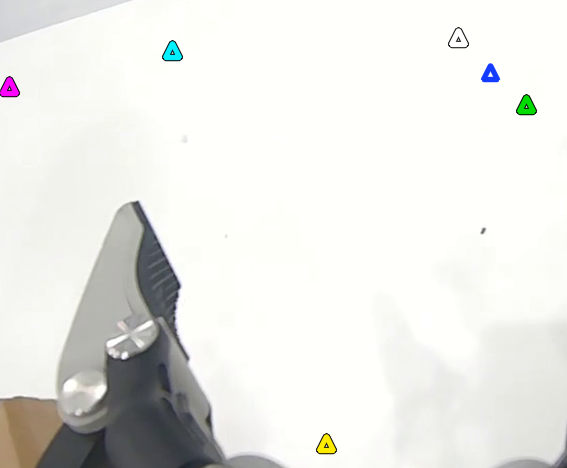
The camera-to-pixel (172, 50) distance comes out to 18 inches.
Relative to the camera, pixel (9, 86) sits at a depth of 25 inches.
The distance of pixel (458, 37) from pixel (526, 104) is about 3 inches.
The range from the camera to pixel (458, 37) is 11 inches.
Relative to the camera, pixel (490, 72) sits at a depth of 10 inches.
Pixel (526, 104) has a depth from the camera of 10 inches.
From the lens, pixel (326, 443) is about 10 inches away.
